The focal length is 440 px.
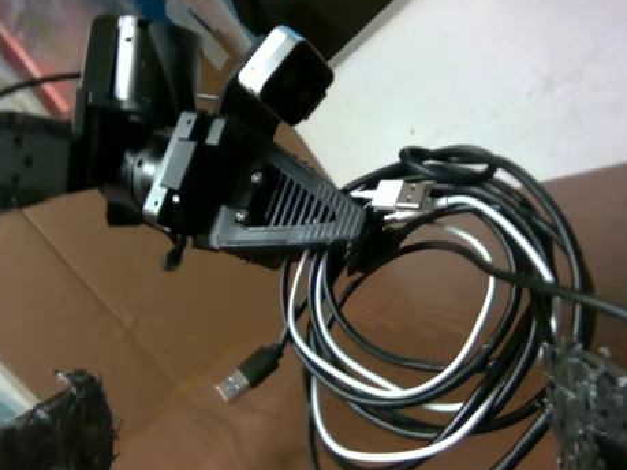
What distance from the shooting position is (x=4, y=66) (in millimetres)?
862

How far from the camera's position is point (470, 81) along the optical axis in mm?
691

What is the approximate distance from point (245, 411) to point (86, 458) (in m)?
0.638

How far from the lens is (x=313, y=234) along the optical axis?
0.680ft

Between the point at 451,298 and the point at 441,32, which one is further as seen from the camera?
the point at 441,32

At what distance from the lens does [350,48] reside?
0.854 m

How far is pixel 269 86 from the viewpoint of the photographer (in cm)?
24.5

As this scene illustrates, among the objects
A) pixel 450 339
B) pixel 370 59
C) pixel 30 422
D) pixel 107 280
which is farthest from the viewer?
pixel 107 280

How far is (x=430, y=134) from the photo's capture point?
0.816 m

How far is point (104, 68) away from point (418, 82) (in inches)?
23.80

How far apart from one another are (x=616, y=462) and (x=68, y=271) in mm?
971

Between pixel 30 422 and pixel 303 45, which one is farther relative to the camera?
pixel 303 45

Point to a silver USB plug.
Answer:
(238, 383)

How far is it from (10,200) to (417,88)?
66.8 cm

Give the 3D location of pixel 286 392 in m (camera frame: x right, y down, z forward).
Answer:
(-0.040, 0.230, 0.645)

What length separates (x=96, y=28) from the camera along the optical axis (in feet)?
0.901

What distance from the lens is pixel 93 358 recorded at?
888mm

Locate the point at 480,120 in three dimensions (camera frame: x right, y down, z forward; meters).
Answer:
(0.271, -0.186, 0.721)
